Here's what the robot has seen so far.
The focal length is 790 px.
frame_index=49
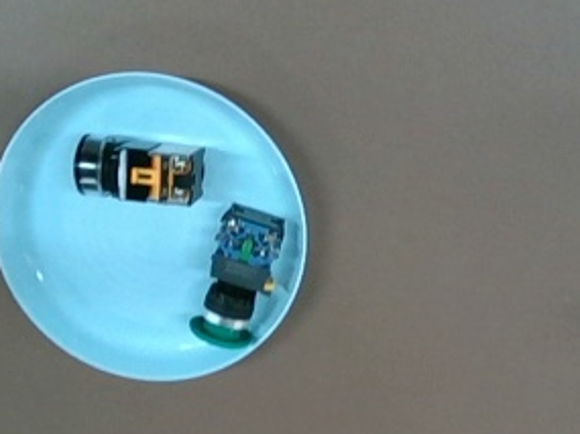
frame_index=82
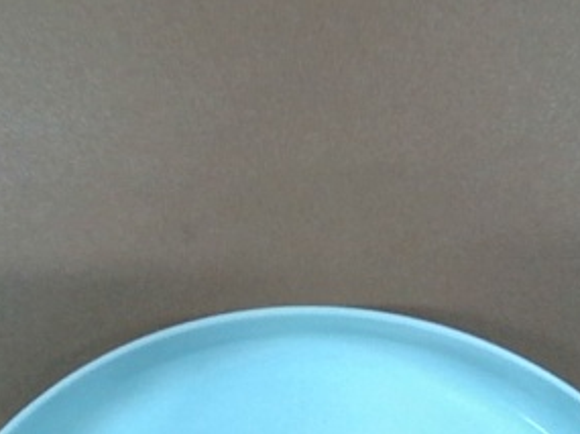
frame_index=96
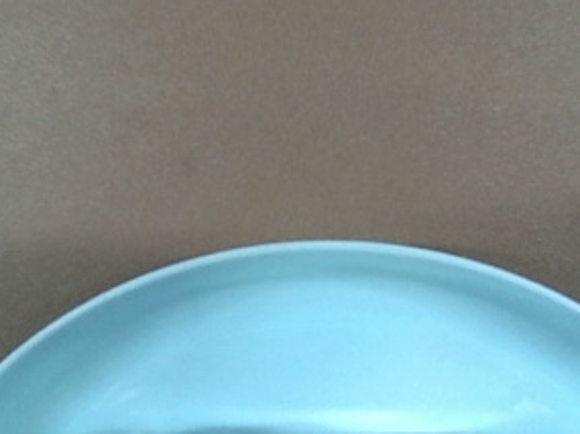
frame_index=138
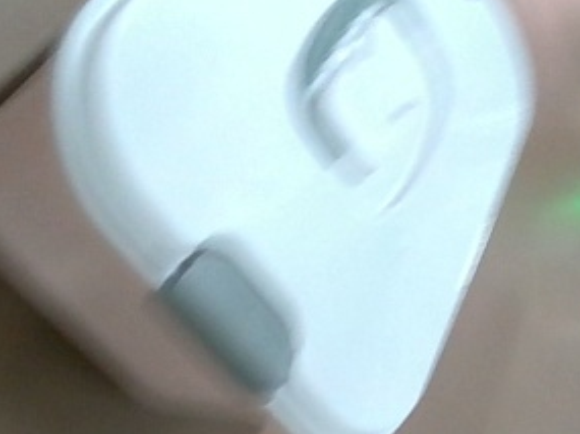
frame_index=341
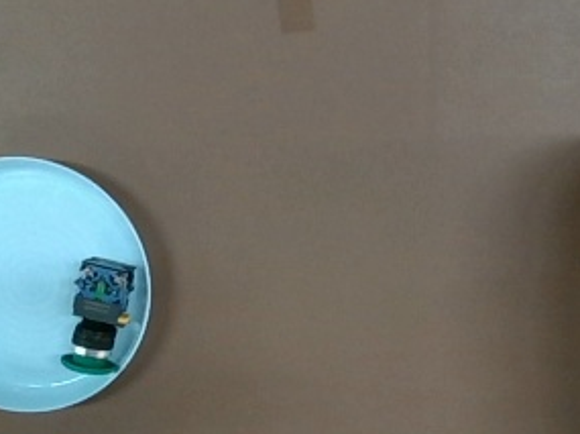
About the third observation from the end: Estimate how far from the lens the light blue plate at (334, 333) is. It's 154 mm away.
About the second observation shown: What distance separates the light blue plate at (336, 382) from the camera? The light blue plate at (336, 382) sits about 171 mm away.
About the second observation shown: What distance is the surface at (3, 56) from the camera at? Depth: 184 mm.
